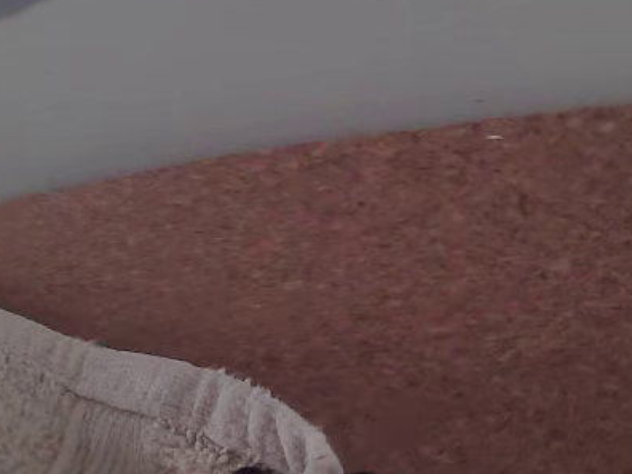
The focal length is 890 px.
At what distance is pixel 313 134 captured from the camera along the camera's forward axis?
6.26 inches

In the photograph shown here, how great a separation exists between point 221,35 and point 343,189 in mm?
51

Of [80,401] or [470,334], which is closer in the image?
[470,334]

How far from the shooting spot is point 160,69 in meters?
0.185

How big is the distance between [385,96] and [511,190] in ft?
0.106

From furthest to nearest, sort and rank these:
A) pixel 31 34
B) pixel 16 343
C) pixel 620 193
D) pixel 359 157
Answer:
pixel 31 34 > pixel 16 343 > pixel 359 157 > pixel 620 193

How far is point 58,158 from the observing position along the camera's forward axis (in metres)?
0.201

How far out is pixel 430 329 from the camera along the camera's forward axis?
13.5 centimetres

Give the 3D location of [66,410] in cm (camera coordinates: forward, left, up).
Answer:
(16.9, 5.1, -3.5)

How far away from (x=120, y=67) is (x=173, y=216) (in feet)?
0.151

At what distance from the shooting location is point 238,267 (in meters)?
0.158

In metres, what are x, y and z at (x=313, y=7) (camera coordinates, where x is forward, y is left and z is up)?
(0.164, 0.001, 0.044)

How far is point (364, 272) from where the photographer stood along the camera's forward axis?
143 mm

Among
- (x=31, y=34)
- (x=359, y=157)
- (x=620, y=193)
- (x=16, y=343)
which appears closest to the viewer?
(x=620, y=193)

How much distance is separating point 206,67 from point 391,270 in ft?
0.212

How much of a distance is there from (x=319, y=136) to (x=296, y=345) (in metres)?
0.038

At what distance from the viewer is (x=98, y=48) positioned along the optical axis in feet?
0.654

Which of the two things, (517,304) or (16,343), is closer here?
(517,304)

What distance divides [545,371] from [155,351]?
0.077m

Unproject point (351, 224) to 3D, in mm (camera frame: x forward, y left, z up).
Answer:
(146, -6, 2)

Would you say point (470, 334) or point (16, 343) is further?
point (16, 343)

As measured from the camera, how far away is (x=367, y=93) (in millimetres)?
154

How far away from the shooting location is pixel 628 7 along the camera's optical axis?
128mm
